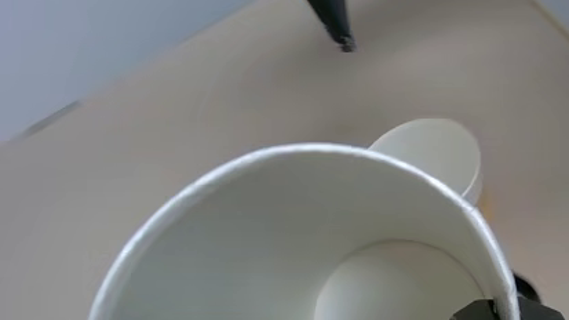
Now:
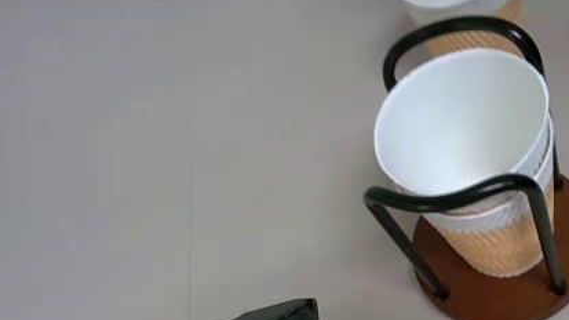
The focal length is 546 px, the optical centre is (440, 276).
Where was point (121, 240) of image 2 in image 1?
out of view
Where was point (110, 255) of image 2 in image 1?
out of view
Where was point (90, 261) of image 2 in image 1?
out of view
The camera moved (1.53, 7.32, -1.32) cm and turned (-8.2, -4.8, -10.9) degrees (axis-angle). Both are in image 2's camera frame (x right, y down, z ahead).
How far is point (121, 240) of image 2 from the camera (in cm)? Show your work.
Same point in image 1: out of view, so can't triangulate
Estimated depth ~ 39.9 cm
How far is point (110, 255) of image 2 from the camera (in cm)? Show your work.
Same point in image 1: out of view, so can't triangulate
Estimated depth ~ 39.7 cm
